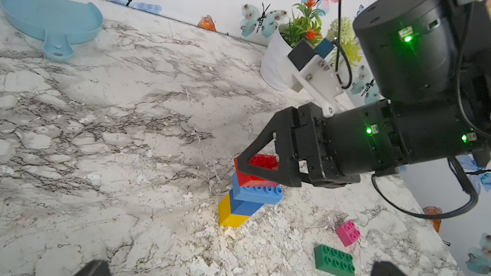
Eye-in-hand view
Q1. If the arm picks up objects in order from the right of the image to the left, which does it grab first, the short blue brick at (256, 195) or the pink brick at (347, 233)?
A1. the pink brick

Q2. If things can only be pushed leftward in the camera's view, which of the green brick at (331, 260) or the short blue brick at (256, 195) should be pushed to widen the gap between them?
A2. the short blue brick

Q3. Would turning the camera left swing it away from or toward the green brick at (331, 260)?
A3. away from

